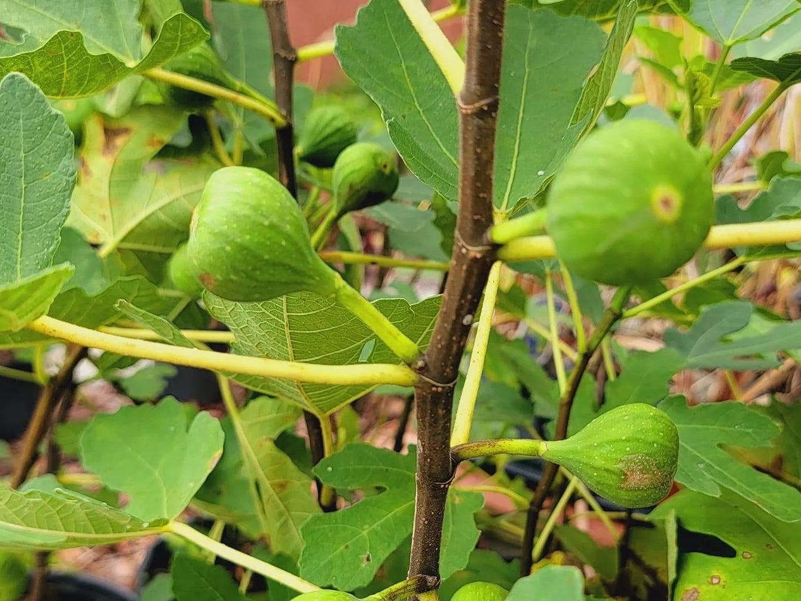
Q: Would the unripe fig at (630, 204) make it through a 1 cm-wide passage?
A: no
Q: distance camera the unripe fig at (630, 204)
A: Estimated at 18.7 cm.
